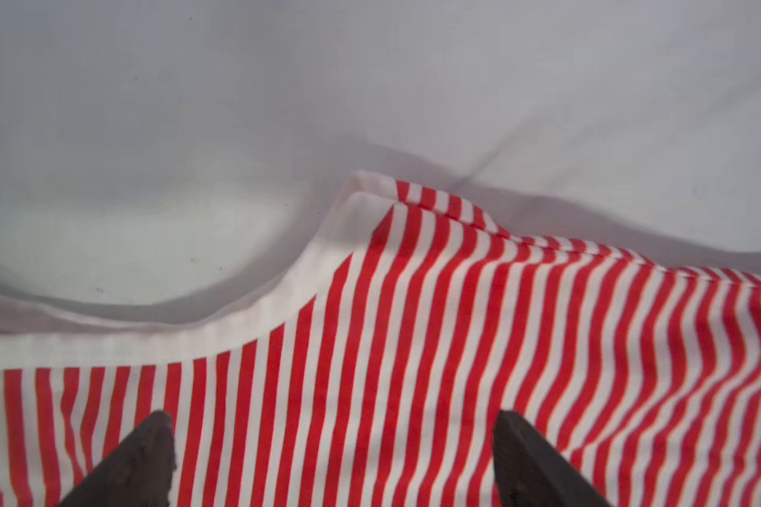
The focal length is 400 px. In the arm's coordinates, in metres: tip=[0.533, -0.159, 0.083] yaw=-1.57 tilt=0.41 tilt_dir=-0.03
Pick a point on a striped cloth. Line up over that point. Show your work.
Striped cloth: pixel (721, 393)
Spot straight below the gripper: (331, 343)
Error right in the picture ≈ 0.155 m
Error up in the picture ≈ -0.021 m
Picture right, in the arm's axes = (cos(yaw), sin(yaw)) = (cos(-1.57), sin(-1.57)) = (0.001, -1.000)
Picture up, in the arm's axes = (-sin(yaw), cos(yaw)) = (1.000, 0.001)
Move = error right * picture right + error up * picture up = 0.155 * (0.001, -1.000) + (-0.021) * (1.000, 0.001) = (-0.021, -0.155) m
Goal = tip + move = (0.533, -0.159) + (-0.021, -0.155) = (0.512, -0.314) m
Length of the move = sqrt((-0.021)^2 + (-0.155)^2) = 0.156 m
Lined up before moving (within 0.02 m)? 0.156 >= 0.02, so no
